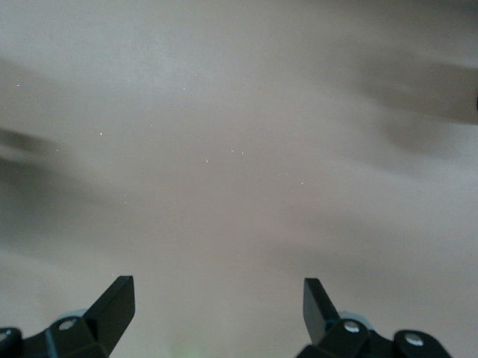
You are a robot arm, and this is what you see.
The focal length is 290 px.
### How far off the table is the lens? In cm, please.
~56.2 cm

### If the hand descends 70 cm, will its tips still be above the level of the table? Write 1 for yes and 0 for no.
0

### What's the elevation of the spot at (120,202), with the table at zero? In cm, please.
~0.0 cm

